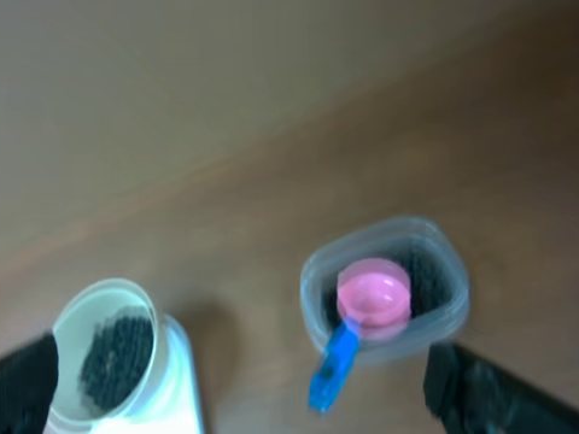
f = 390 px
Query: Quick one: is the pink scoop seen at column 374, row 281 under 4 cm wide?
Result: no
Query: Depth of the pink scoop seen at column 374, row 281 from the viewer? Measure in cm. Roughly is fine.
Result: about 43 cm
